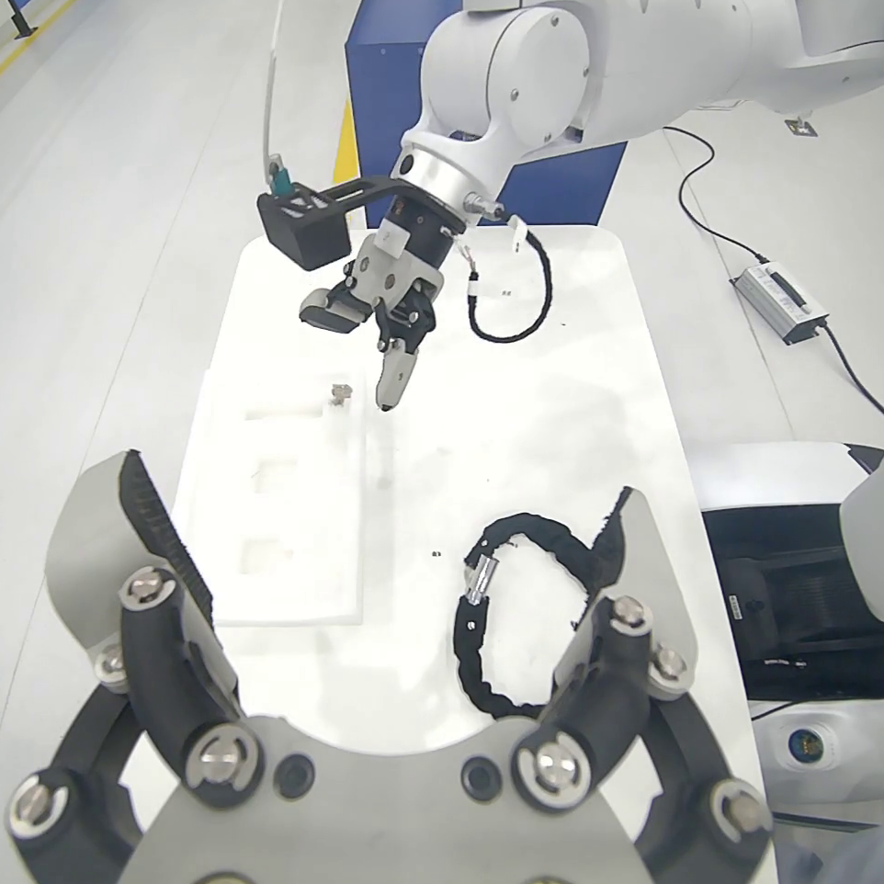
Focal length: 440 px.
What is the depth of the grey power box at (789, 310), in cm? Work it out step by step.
Actual size: about 28.7 cm
Edge pixels: (749, 268), (814, 336)
Size in pixels = sqrt((814 - 749)^2 + (336 - 268)^2) = 94 px
Distance = focal length * actual size / size in pixels = 440 * 28.7 / 94 = 134.3 cm
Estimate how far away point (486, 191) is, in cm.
30.3
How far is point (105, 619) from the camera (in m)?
0.086
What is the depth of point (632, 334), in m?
0.584
